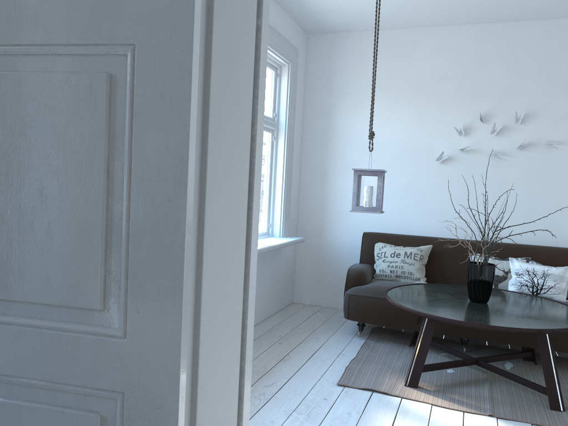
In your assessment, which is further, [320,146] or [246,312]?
[320,146]

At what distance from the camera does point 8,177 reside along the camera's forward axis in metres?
1.06

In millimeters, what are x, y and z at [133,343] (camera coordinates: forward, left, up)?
(1023, 312, -253)

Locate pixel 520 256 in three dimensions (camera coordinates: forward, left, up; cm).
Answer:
(424, -203, -30)

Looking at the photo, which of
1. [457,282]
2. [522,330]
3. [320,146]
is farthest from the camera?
[320,146]

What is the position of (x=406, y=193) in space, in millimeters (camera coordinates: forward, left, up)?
(4799, -1193, 280)

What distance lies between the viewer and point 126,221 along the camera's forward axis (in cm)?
101

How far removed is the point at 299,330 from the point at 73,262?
3.37 meters

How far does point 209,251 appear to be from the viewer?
109cm

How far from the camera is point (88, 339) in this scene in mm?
1042

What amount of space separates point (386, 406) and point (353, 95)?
124 inches

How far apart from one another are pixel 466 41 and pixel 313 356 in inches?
125

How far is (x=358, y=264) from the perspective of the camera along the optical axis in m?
4.52

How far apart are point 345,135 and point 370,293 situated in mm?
1754

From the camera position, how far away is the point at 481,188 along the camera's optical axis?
4558 millimetres

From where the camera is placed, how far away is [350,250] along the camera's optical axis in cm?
502

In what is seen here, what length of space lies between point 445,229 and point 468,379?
1732 mm

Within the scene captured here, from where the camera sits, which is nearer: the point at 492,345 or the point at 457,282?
the point at 492,345

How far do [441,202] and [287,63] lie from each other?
6.39 ft

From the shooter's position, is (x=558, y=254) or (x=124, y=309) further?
(x=558, y=254)

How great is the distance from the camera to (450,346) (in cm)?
400

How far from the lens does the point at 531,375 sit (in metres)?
3.44

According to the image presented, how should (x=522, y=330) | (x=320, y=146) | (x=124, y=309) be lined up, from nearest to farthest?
1. (x=124, y=309)
2. (x=522, y=330)
3. (x=320, y=146)
